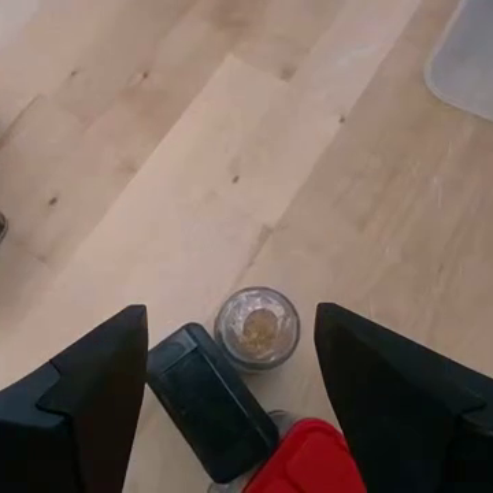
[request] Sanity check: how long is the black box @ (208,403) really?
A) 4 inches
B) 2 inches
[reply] B)
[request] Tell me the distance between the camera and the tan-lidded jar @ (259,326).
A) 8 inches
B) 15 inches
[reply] A)
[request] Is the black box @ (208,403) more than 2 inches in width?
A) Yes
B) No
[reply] B)
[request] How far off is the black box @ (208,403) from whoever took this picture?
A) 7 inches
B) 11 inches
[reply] A)
